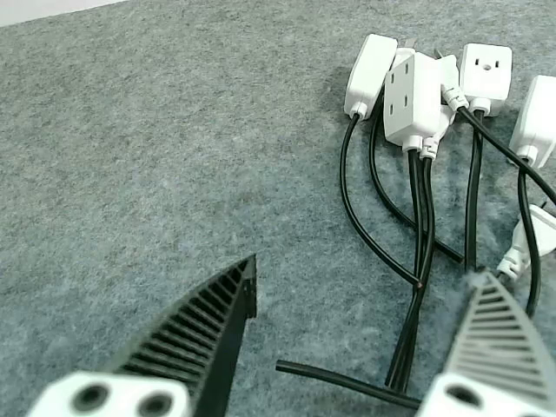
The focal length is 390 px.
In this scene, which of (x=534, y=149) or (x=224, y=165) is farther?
(x=224, y=165)

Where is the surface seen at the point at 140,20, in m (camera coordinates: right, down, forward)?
(-0.124, -0.169, 0.357)

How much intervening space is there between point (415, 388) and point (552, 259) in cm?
9.5

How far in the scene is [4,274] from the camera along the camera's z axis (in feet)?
0.734

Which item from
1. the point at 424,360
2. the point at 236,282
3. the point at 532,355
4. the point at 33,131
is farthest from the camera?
the point at 33,131

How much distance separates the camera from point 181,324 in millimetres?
94

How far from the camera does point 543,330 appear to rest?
176 mm

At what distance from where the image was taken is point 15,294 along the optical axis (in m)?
0.216

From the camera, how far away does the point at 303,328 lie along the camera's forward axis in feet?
0.615

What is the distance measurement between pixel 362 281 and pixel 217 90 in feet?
0.580

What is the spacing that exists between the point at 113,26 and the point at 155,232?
23.3 cm

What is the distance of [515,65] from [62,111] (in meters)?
0.327

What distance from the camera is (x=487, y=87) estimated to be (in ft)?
0.776

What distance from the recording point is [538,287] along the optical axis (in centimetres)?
17.8

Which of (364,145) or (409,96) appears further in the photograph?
(364,145)

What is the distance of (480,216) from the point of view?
0.209m

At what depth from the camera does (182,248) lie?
8.64 inches

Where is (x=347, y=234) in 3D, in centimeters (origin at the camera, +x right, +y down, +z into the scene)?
(3.7, 1.4, 21.2)

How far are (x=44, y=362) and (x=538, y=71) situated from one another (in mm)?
342

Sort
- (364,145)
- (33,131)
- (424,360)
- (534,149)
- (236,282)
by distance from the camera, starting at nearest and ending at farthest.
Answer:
(236,282), (424,360), (534,149), (364,145), (33,131)

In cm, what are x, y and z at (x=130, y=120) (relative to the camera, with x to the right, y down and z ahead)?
(-10.6, -6.3, 28.3)

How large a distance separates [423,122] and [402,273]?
3.37 inches

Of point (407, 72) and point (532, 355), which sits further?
point (407, 72)
